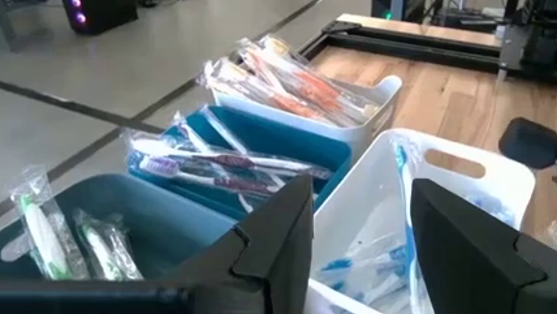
right shift needed to reach the blue bin at pixel 268,137? Return JSON.
=> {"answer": false}
Find the depth of the blue bin at pixel 268,137. Give it in centimeters. Return JSON.
=> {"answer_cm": 44.8}
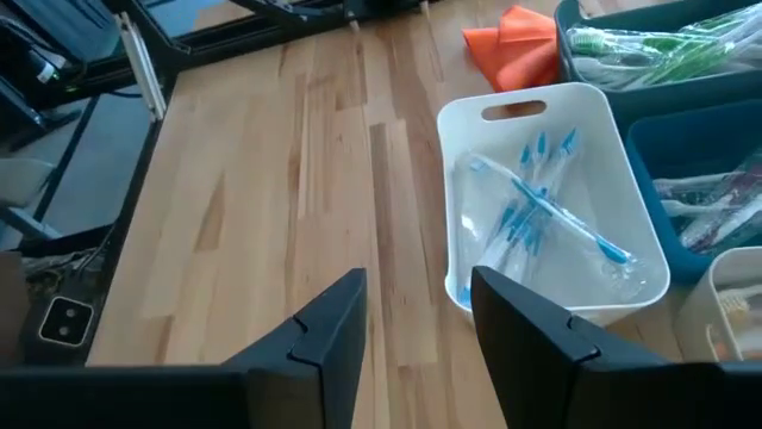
right shift needed to reach the white bin at pixel 599,192? Return JSON.
=> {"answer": true}
Find the depth of the white bin at pixel 599,192. Give it in centimeters. Return JSON.
=> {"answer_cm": 31.7}
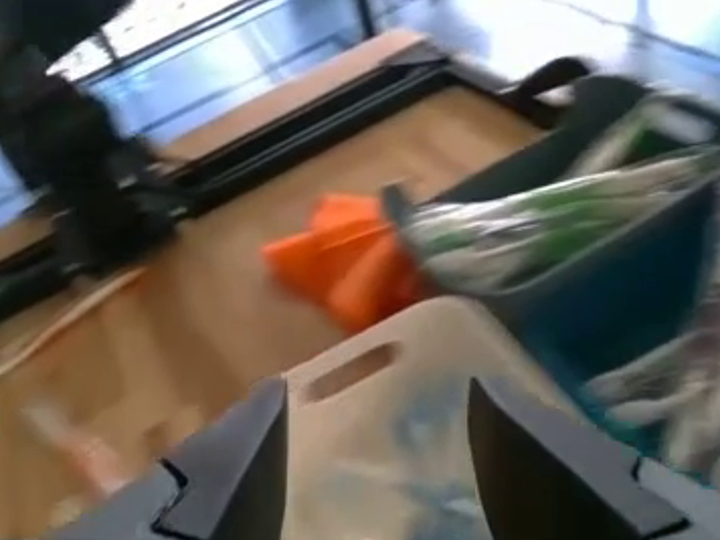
Find the depth of the orange cloth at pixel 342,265. Give it in centimeters. Return JSON.
=> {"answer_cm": 48.8}
